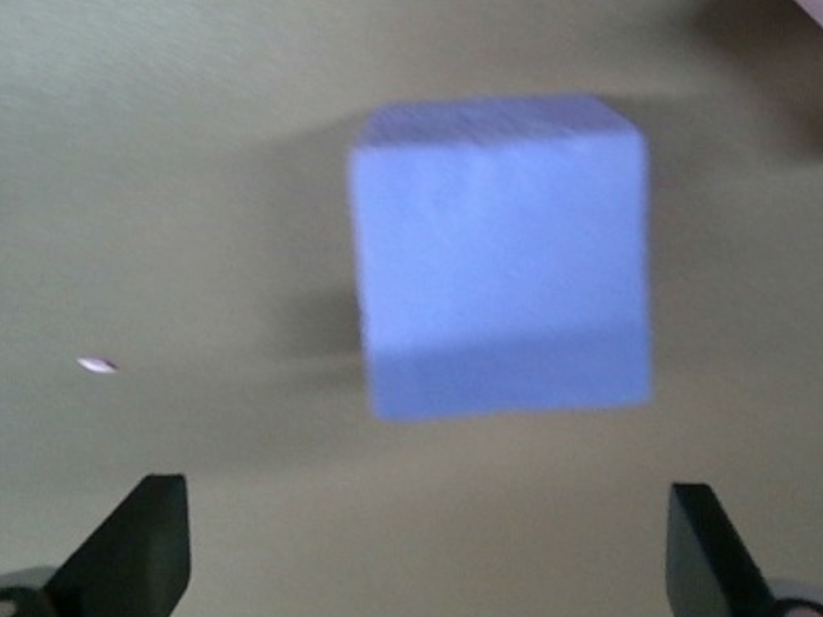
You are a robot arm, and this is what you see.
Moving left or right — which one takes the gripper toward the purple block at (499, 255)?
right
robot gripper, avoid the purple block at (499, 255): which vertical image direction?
down
